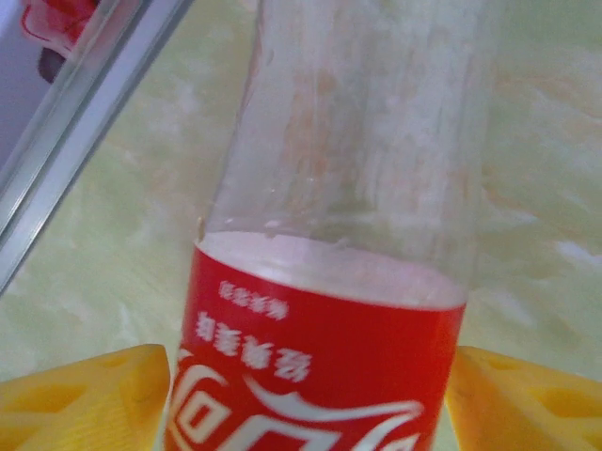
Find which of the metal rail at column 65, row 160 and the spot at pixel column 264, row 384 lies farther from the camera. Use a full sentence.
In this photo, of the metal rail at column 65, row 160 and the spot at pixel column 264, row 384, the more distant one is the metal rail at column 65, row 160.
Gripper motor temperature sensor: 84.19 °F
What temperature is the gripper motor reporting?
The gripper motor is reporting 84.19 °F.
How far would I have to move to get from the spot at pixel column 243, row 74 to the spot at pixel column 235, row 119 in a straight line? Use a full sentence.
From the spot at pixel column 243, row 74 to the spot at pixel column 235, row 119 it is 15mm.
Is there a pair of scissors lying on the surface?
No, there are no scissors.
Calculate the distance from the red label at column 321, row 366 to the spot at pixel column 20, row 258. Use a full sentence.
The estimated distance from the spot at pixel column 20, row 258 to the red label at column 321, row 366 is 143mm.
Estimate the real-world distance between the spot at pixel column 344, row 333 and the metal rail at column 65, row 160. Use a full sentence.
The spot at pixel column 344, row 333 and the metal rail at column 65, row 160 sit about 135mm from each other.
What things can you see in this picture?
A bottle, yellow gripper fingers, a marbled surface, a metallic strip and a red item in the corner.
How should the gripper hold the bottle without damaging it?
Squeeze it gently around its sides, since the thin clear wall could dent under too much force.
